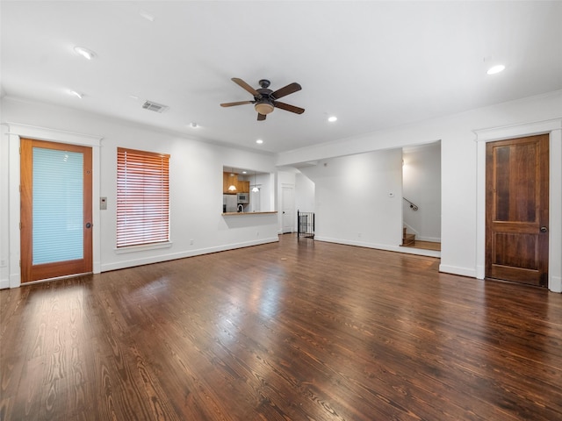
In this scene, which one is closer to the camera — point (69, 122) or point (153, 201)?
point (69, 122)

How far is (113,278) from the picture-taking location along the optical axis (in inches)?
157

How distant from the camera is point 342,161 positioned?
7457mm

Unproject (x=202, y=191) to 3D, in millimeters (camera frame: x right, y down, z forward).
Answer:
(-1989, -478, 5789)

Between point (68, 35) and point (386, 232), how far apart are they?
7.02 m

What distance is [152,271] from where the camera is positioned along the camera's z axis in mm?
4402

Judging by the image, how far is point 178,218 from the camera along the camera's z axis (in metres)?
5.38

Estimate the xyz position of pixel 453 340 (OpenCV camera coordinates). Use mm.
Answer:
(1628, 1230, 2158)

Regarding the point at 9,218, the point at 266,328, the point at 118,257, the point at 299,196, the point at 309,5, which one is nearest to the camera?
the point at 309,5

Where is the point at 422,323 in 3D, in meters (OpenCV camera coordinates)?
(1.54, 1.22, 2.48)

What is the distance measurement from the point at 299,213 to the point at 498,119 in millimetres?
6810

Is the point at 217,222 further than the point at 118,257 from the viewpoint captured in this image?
Yes

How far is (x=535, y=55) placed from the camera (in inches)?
97.7

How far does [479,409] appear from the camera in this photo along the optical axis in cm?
144

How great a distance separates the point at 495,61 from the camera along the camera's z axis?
258 cm

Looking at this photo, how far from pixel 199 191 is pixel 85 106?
261 centimetres

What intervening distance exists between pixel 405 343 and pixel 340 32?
2.95 metres

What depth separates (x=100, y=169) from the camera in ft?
14.0

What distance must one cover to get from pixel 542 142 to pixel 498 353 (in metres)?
3.47

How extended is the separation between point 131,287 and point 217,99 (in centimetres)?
321

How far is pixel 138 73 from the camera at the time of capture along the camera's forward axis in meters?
2.79

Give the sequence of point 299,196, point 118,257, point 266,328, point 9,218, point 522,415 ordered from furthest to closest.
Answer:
point 299,196 > point 118,257 > point 9,218 > point 266,328 > point 522,415

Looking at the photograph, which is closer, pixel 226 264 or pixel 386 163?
pixel 226 264
